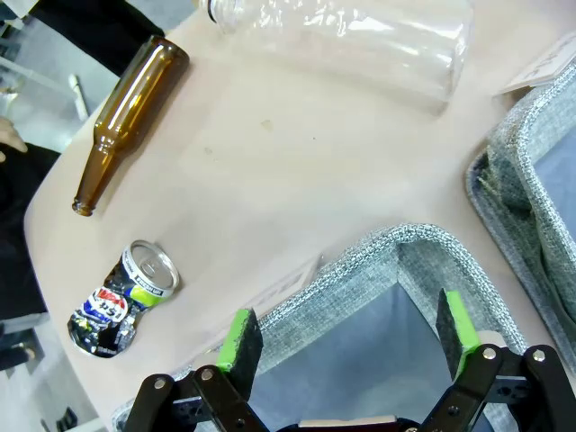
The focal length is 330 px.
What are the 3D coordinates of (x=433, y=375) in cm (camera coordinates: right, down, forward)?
(10.8, 11.6, 20.9)

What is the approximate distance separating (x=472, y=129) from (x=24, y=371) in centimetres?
219.2

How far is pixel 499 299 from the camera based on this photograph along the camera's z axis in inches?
5.24

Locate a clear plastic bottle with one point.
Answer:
(360, 36)

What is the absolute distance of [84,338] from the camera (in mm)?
249

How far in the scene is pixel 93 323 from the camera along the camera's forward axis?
251 mm

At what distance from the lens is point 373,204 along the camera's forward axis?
239mm

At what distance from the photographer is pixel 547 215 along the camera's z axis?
0.381 feet

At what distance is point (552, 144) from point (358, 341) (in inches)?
8.54

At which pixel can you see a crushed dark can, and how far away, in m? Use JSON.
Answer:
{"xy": [121, 297], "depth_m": 0.245}

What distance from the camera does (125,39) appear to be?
1.07 metres

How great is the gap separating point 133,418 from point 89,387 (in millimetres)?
343

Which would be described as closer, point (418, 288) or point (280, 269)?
point (418, 288)

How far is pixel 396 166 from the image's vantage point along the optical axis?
23.7 cm

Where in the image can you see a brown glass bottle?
[126,121]

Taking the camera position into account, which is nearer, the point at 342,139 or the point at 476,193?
the point at 476,193

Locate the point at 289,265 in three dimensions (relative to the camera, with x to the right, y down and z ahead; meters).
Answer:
(0.001, 0.034, 0.254)

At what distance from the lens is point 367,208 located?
0.24 metres

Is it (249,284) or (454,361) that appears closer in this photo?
(454,361)

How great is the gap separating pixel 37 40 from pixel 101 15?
222.1cm
